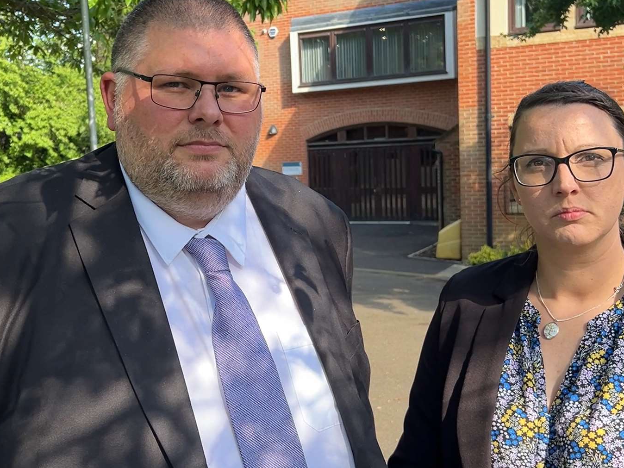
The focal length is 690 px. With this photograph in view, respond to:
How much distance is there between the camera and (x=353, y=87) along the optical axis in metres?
19.1

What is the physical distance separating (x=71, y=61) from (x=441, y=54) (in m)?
12.0

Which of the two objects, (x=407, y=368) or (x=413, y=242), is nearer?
(x=407, y=368)

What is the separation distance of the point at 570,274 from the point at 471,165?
38.9ft

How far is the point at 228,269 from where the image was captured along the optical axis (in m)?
1.93

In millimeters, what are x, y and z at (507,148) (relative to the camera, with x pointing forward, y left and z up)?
(13160, -3649, 1608)

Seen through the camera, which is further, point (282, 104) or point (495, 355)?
point (282, 104)

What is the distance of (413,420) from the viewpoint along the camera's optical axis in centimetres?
226

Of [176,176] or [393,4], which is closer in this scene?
[176,176]

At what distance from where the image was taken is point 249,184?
2.29 m

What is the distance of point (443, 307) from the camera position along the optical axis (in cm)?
225

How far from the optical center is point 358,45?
18887 mm

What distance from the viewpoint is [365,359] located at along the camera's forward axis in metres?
2.30

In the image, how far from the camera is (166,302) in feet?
5.88

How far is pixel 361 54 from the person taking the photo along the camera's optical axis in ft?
62.0

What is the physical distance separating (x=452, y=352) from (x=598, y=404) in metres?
0.44

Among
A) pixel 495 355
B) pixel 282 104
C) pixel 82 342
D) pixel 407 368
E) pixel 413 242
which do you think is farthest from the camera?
pixel 282 104

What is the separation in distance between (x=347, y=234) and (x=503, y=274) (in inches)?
21.5

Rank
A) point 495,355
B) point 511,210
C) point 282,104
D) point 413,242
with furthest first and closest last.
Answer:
1. point 282,104
2. point 413,242
3. point 511,210
4. point 495,355

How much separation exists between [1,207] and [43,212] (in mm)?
101

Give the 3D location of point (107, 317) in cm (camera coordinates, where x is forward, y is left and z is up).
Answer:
(164, 50, -20)

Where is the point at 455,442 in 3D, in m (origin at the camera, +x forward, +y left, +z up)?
(2.08, -0.43, -0.62)

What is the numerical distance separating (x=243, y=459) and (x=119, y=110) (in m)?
1.00
